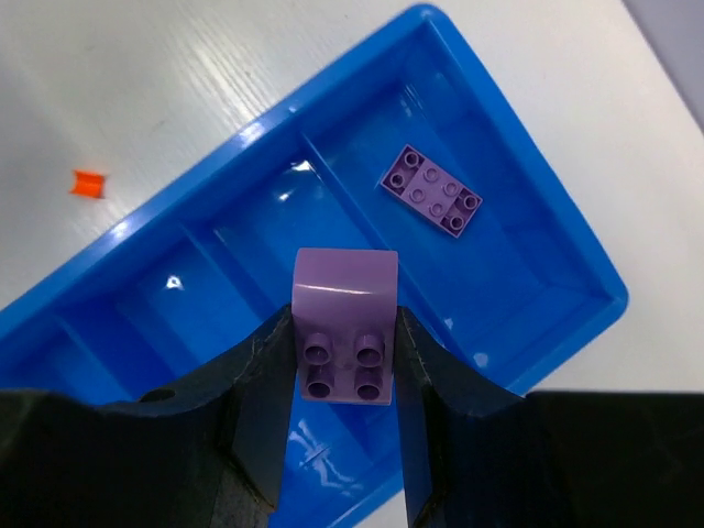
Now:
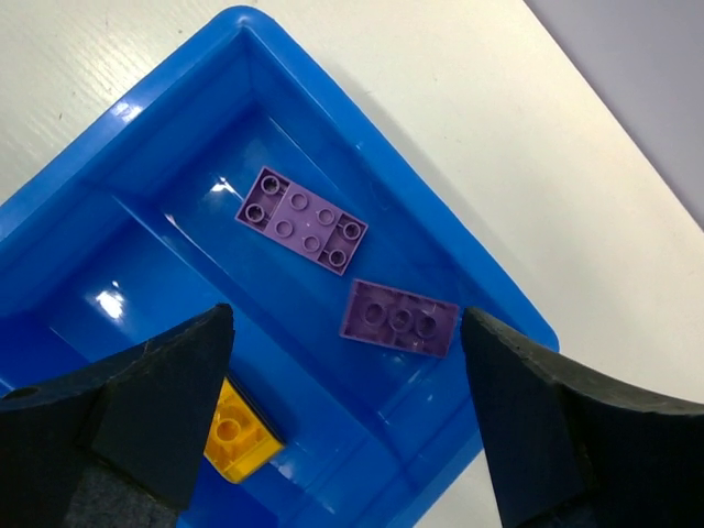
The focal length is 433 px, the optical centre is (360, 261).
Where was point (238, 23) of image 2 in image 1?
[422, 16]
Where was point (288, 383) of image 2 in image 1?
hidden
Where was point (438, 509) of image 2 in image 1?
hidden
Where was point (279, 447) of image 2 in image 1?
hidden
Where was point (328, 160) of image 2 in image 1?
[455, 130]
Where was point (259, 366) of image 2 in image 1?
hidden
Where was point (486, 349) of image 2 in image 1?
on the gripper
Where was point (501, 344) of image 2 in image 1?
on the gripper
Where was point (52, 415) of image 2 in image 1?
on the gripper
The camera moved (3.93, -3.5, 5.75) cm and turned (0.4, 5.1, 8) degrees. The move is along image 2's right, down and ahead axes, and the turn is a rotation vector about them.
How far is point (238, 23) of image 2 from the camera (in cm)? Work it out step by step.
In image 1: (422, 16)
Lens distortion: small
Without the rotation = (422, 16) rotated by (-0.4, -5.1, -8) degrees = (349, 18)
Disparity in x = 349 - 238 = 111 px
Pixels from centre = 349 - 360 = -11 px
Depth = (focal length * move right - pixels from centre * move ahead) / disparity = (433 * 3.93 - (-11) * 5.75) / 111 = (1701.69 - (-63.25)) / 111 = 1764.94 / 111 = 15.9 cm
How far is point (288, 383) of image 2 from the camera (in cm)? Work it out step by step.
In image 1: hidden, so can't triangulate
Estimated depth ~ 24.7 cm
